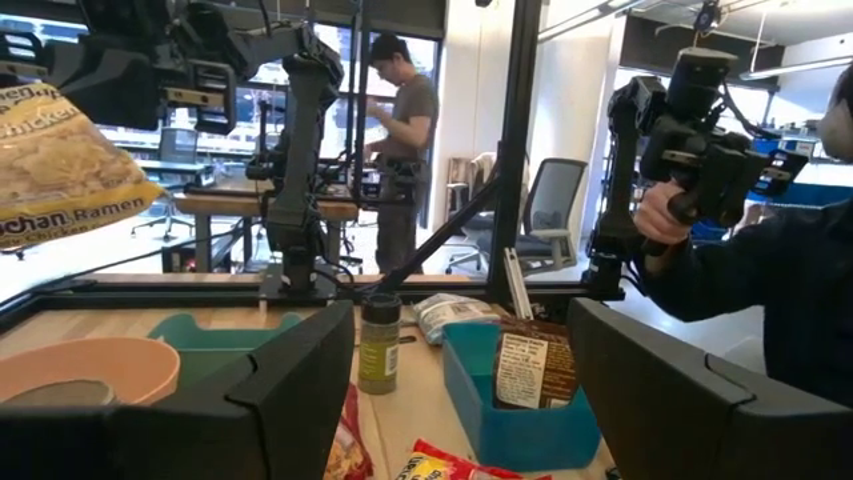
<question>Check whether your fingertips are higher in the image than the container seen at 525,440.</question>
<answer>yes</answer>
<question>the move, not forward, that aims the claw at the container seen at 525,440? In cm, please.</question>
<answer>7.2 right, 22.9 down</answer>
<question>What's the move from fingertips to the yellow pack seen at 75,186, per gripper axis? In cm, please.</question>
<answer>21.6 left, 0.3 up, 14.7 forward</answer>
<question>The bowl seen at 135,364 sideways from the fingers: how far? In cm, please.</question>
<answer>28.6 left</answer>
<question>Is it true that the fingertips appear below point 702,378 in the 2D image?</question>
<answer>no</answer>
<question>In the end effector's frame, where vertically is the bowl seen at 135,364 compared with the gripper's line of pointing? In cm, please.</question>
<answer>18.6 down</answer>
